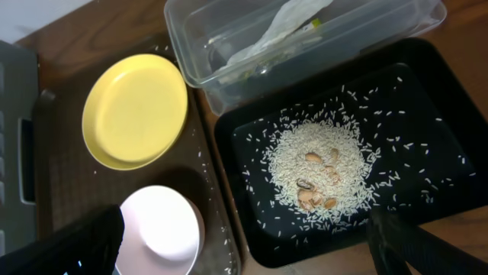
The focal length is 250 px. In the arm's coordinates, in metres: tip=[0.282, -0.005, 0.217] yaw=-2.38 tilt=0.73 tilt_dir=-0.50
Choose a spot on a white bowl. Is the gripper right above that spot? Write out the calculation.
White bowl: pixel (162, 245)
Where the gripper would land: (290, 211)
Gap right in the image ≈ -0.171 m
Gap up in the image ≈ -0.047 m
Image right, in the arm's axes = (cos(yaw), sin(yaw)) = (cos(-2.38), sin(-2.38)) = (-0.724, -0.690)
Image up, in the arm's axes = (-sin(yaw), cos(yaw)) = (0.690, -0.724)
Move = gap right × image right + gap up × image up = -0.171 × (-0.724, -0.690) + (-0.047) × (0.690, -0.724) = (0.091, 0.152) m
New position = tip + move = (0.282, -0.005) + (0.091, 0.152) = (0.373, 0.147) m
Distance to move = √(0.091² + 0.152²) = 0.177 m
Lined up (within 0.02 m)? 0.177 ≥ 0.02, so no
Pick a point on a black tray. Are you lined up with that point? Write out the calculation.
Black tray: pixel (428, 94)
Where the gripper would land: (290, 211)
Gap right in the image ≈ 0.169 m
Gap up in the image ≈ 0.136 m
Image right, in the arm's axes = (cos(yaw), sin(yaw)) = (cos(-2.38), sin(-2.38)) = (-0.724, -0.690)
Image up, in the arm's axes = (-sin(yaw), cos(yaw)) = (0.690, -0.724)
Move = gap right × image right + gap up × image up = 0.169 × (-0.724, -0.690) + 0.136 × (0.690, -0.724) = (-0.029, -0.215) m
New position = tip + move = (0.282, -0.005) + (-0.029, -0.215) = (0.253, -0.220) m
Distance to move = √((-0.029)² + (-0.215)²) = 0.217 m
Lined up (within 0.02 m)? 0.217 ≥ 0.02, so no
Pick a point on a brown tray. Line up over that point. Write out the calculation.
Brown tray: pixel (78, 186)
Where the gripper would land: (290, 211)
Gap right in the image ≈ -0.326 m
Gap up in the image ≈ 0.032 m
Image right, in the arm's axes = (cos(yaw), sin(yaw)) = (cos(-2.38), sin(-2.38)) = (-0.724, -0.690)
Image up, in the arm's axes = (-sin(yaw), cos(yaw)) = (0.690, -0.724)
Move = gap right × image right + gap up × image up = -0.326 × (-0.724, -0.690) + 0.032 × (0.690, -0.724) = (0.258, 0.202) m
New position = tip + move = (0.282, -0.005) + (0.258, 0.202) = (0.540, 0.197) m
Distance to move = √(0.258² + 0.202²) = 0.328 m
Lined up before moving (within 0.02 m)? 0.328 ≥ 0.02, so no
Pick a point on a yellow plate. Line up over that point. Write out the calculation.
Yellow plate: pixel (136, 105)
Where the gripper would land: (290, 211)
Gap right in the image ≈ -0.234 m
Gap up in the image ≈ 0.158 m
Image right, in the arm's axes = (cos(yaw), sin(yaw)) = (cos(-2.38), sin(-2.38)) = (-0.724, -0.690)
Image up, in the arm's axes = (-sin(yaw), cos(yaw)) = (0.690, -0.724)
Move = gap right × image right + gap up × image up = -0.234 × (-0.724, -0.690) + 0.158 × (0.690, -0.724) = (0.278, 0.047) m
New position = tip + move = (0.282, -0.005) + (0.278, 0.047) = (0.560, 0.042) m
Distance to move = √(0.278² + 0.047²) = 0.282 m
Lined up before moving (within 0.02 m)? 0.282 ≥ 0.02, so no
